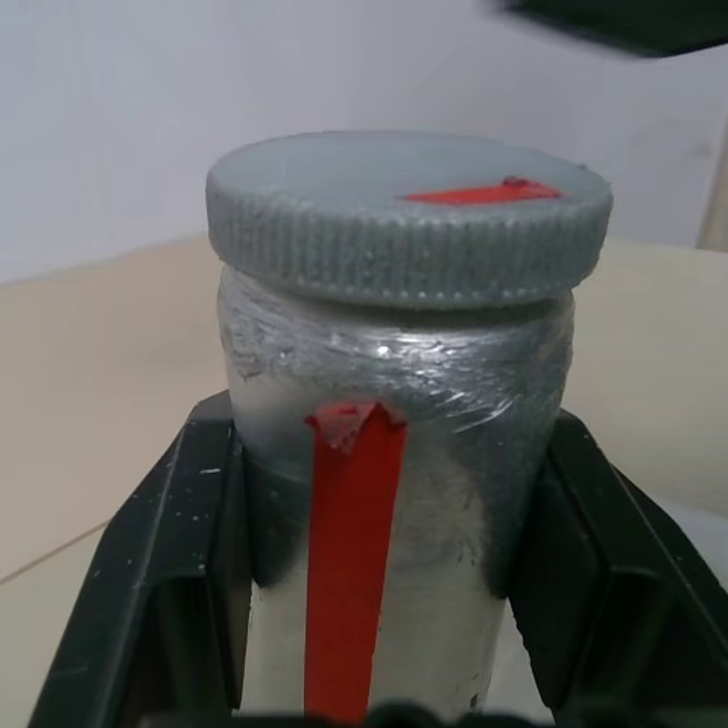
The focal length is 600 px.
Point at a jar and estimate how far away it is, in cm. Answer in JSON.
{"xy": [386, 458], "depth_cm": 6.2}
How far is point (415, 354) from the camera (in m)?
0.058
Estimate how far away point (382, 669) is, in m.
0.077
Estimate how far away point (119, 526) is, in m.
0.063
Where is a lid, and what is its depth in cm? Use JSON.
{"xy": [409, 213], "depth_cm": 5.4}
